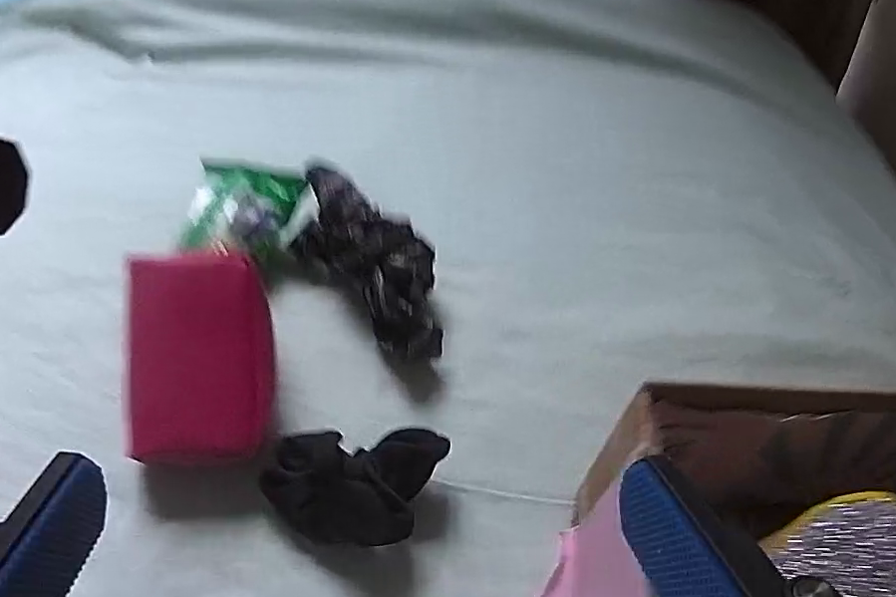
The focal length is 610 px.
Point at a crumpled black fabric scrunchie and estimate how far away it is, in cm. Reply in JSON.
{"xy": [353, 484], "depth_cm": 23.3}
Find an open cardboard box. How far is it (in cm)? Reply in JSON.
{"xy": [846, 405], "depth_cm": 17.6}
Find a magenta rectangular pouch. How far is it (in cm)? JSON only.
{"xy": [198, 360], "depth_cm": 25.3}
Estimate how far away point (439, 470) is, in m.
0.27
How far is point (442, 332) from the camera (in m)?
0.30
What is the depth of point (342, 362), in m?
0.31
